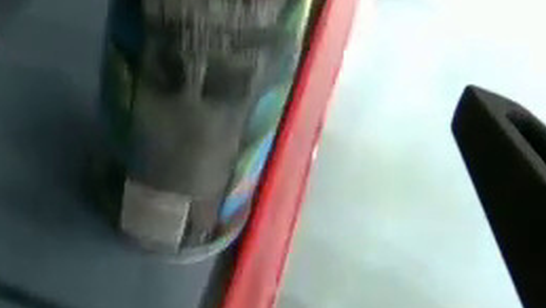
Q1. I'd like the distance from the camera to pixel (504,174).
A1. about 122 mm

Q2. What's the range from the camera to pixel (150,207)?
A2. about 254 mm

Q3. Nearer to camera: pixel (348,140), or pixel (43,1)?
A3. pixel (43,1)

Q4. Pixel (540,275) vs pixel (49,77): is the first one farther from the camera?
A4. no

Q5. So how far away from us is pixel (95,102) in this picture?
A5. about 316 mm

Q6. Distance of pixel (504,174) relative to pixel (95,102)?
A6. about 229 mm

